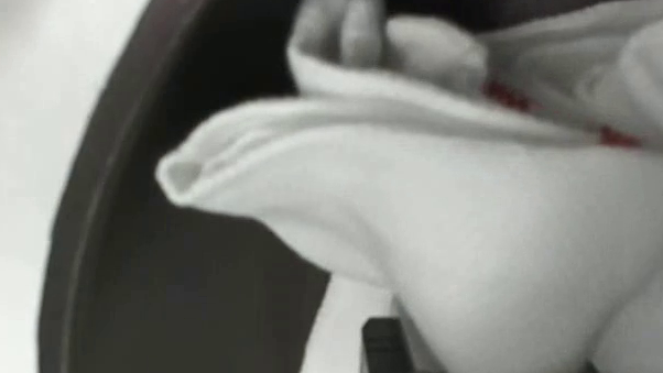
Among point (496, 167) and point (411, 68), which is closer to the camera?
point (496, 167)

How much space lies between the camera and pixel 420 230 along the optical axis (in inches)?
5.53

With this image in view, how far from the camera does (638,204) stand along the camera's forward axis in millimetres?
138

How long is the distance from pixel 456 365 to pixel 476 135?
0.040 m

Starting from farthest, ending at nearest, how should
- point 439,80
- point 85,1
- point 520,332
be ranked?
point 85,1
point 439,80
point 520,332

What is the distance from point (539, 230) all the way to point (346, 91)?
41 mm

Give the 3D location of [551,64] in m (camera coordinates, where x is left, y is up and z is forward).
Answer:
(-0.043, 0.024, 0.162)

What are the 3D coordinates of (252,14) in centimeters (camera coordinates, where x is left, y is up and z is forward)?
(1.4, 3.0, 14.6)

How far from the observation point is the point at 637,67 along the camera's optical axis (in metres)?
0.152

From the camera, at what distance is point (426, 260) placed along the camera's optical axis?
14.0 cm

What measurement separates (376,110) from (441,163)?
0.016 meters

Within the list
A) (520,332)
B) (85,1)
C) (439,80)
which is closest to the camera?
(520,332)

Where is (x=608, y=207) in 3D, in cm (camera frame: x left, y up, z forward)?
(-4.6, -0.4, 13.6)

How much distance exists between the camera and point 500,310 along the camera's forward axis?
0.443 ft

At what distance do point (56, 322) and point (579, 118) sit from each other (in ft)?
0.360

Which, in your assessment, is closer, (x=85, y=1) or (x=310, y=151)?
(x=310, y=151)

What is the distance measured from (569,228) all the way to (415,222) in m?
0.026

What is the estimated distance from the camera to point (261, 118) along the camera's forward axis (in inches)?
5.73

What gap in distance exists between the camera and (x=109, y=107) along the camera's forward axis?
14.3 centimetres

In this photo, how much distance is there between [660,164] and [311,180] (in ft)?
0.196

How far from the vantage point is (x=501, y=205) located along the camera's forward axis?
135 millimetres

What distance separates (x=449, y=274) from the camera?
0.138 metres
